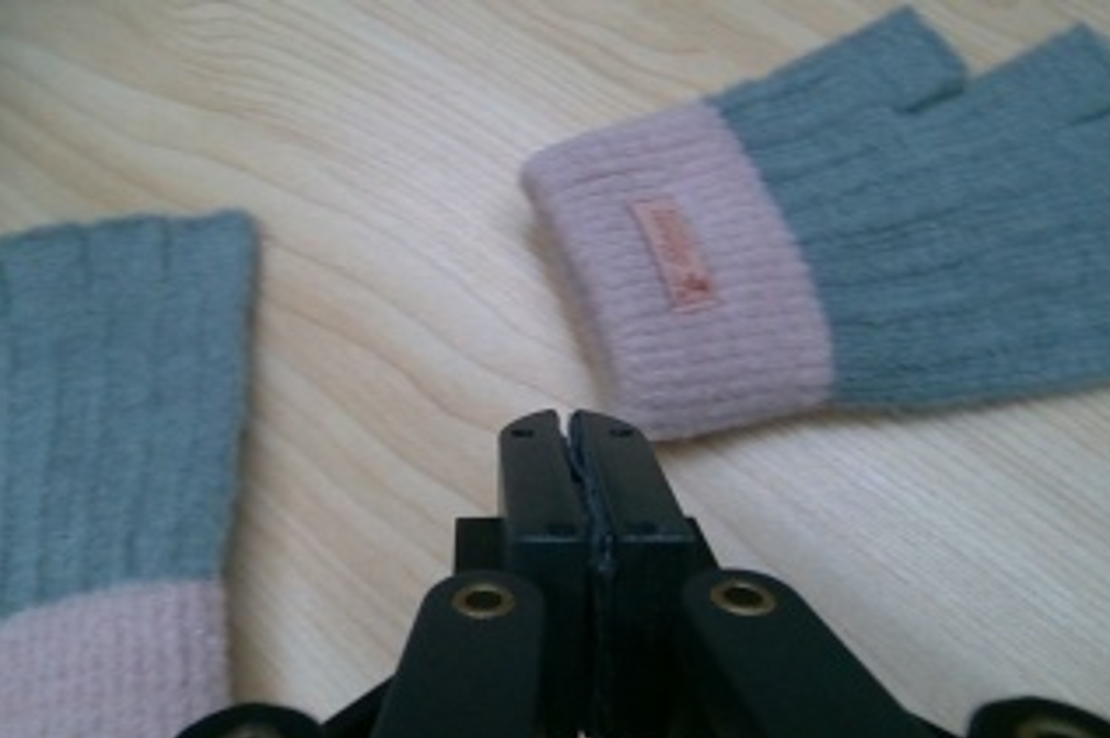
> Given a maximum jaw aperture of 80 millimetres, is the pink ribbed cuff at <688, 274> too wide to be grasped between the jaws? Write 1 for yes and 0 for no.
0
> Using the wrist camera's axes, express the position of the pink ribbed cuff at <688, 274> relative to the small sewn label at <656, 211> as left/right, up/down and forward/back distances. Report lengths in mm.
6 millimetres right, 16 millimetres down, 7 millimetres back
